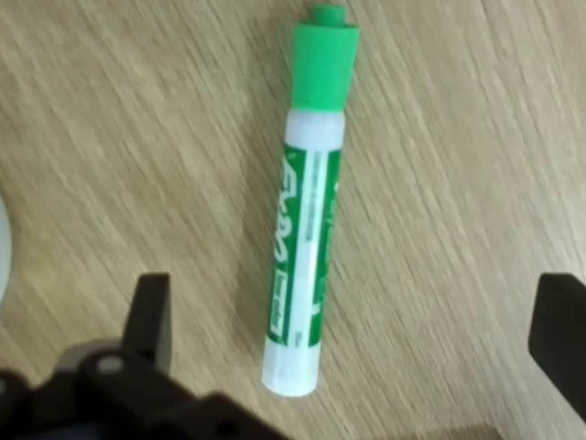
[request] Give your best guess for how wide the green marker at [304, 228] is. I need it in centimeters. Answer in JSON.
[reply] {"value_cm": 1.6}
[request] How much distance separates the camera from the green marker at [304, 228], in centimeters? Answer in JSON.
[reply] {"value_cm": 18.4}
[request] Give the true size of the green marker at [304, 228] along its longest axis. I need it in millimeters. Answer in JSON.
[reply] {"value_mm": 114}
